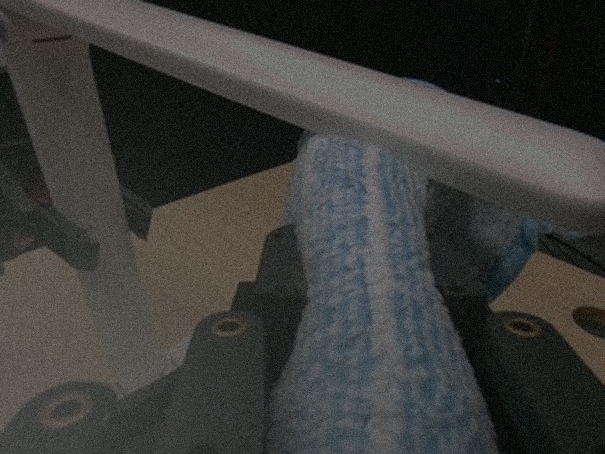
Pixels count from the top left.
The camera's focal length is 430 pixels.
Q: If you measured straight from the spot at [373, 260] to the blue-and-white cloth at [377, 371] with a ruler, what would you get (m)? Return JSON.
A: {"estimate_m": 0.020}
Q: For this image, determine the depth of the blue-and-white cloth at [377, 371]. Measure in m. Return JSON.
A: {"estimate_m": 0.060}
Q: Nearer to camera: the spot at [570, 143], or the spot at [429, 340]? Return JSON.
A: {"estimate": "spot at [429, 340]"}
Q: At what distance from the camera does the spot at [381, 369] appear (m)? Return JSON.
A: {"estimate_m": 0.060}
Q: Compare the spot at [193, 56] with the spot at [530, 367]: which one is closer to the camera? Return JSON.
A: {"estimate": "spot at [530, 367]"}
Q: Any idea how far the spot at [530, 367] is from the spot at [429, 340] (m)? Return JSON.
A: {"estimate_m": 0.015}
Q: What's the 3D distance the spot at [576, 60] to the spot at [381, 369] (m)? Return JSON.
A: {"estimate_m": 2.192}
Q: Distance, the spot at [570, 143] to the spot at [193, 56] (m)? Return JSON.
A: {"estimate_m": 0.108}
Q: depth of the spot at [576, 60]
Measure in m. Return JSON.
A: {"estimate_m": 1.785}
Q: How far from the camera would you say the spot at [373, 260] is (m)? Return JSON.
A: {"estimate_m": 0.074}
